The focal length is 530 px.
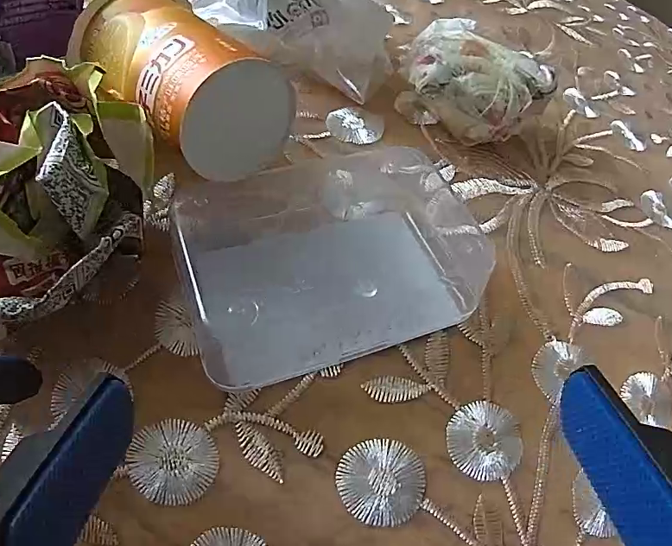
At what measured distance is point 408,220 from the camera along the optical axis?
0.188 m

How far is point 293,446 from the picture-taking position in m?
0.136

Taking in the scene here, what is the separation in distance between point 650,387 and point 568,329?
0.125 ft

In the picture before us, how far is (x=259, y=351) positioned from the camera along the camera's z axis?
151mm

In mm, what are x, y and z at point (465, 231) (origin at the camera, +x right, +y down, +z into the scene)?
(47, -15, 189)

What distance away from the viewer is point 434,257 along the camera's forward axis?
0.592 feet

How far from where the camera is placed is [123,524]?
0.382 ft

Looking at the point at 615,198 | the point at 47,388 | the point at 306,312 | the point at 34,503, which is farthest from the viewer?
the point at 615,198

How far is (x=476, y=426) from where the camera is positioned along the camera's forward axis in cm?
14.6

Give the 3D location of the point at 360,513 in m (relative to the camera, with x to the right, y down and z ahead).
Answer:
(0.006, 0.062, 0.128)

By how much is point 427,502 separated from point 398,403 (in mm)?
30

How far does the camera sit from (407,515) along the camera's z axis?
12.9 cm

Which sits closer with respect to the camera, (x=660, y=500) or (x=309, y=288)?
(x=660, y=500)

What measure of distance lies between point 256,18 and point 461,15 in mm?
149

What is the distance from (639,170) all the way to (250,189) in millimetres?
188

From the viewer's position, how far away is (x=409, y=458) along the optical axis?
138mm

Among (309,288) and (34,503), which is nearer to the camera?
(34,503)
